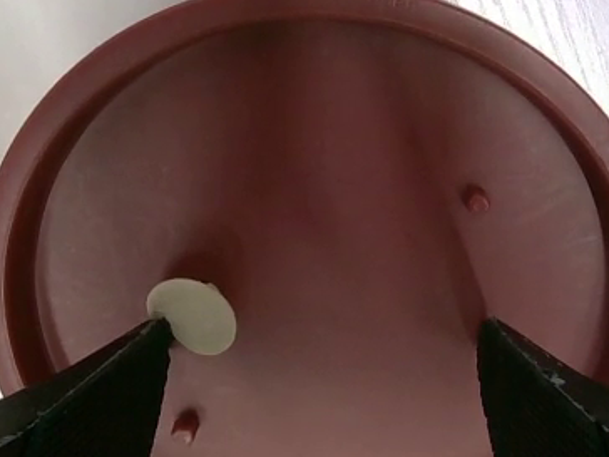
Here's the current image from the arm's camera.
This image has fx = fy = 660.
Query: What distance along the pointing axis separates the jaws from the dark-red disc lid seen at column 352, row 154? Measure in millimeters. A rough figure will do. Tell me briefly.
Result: About 18 millimeters along the axis.
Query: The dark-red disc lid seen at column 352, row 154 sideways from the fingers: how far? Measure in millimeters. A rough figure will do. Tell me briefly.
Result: For the dark-red disc lid seen at column 352, row 154: 7 millimeters right.
